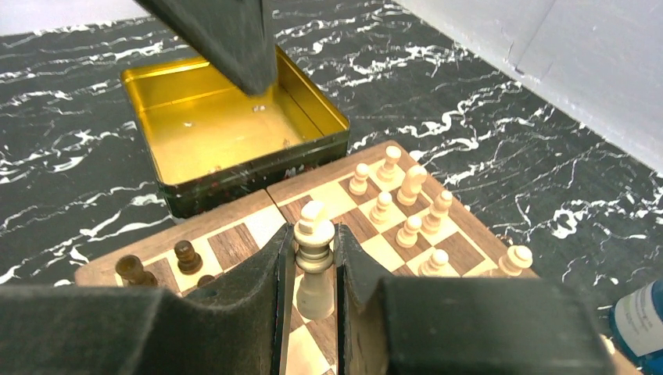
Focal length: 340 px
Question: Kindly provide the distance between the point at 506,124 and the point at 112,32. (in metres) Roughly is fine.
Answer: 0.55 m

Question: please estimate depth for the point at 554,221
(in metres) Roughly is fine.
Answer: 0.33 m

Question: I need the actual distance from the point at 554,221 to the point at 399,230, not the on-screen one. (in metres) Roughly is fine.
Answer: 0.18 m

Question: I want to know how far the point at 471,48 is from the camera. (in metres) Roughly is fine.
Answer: 0.55 m

